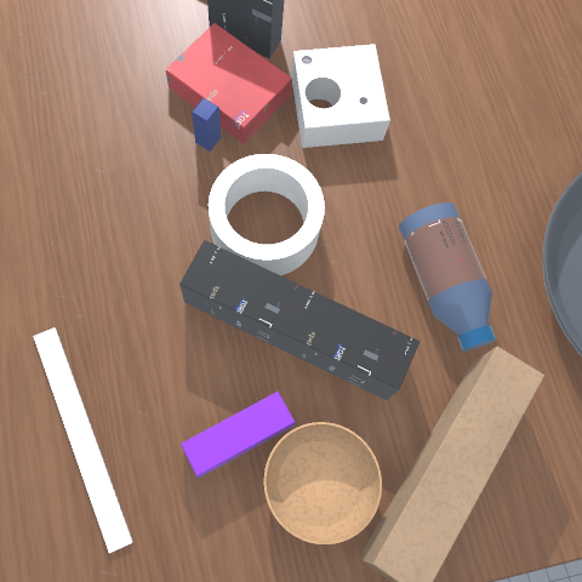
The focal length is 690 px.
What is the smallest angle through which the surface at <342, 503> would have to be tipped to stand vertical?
90 deg

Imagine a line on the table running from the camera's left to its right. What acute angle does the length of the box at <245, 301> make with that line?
25 deg

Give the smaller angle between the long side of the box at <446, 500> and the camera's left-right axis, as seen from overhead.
57 deg

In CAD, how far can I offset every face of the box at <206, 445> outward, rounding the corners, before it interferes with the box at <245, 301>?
1.6 inches

